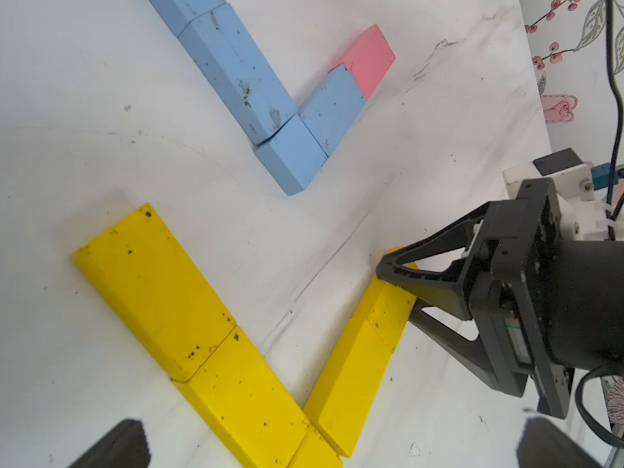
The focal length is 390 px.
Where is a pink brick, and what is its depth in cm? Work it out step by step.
Pixel: (368, 54)
Edges: (351, 44), (386, 74)
Size in the image = √((386 - 351)² + (74 - 44)²) = 46 px
Actual size ≈ 3.4 cm
Distance = focal length · actual size / size in the image = 390 · 3.4 / 46 = 28.8 cm
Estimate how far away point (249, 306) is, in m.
0.191
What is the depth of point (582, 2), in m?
0.628
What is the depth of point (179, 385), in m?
0.154
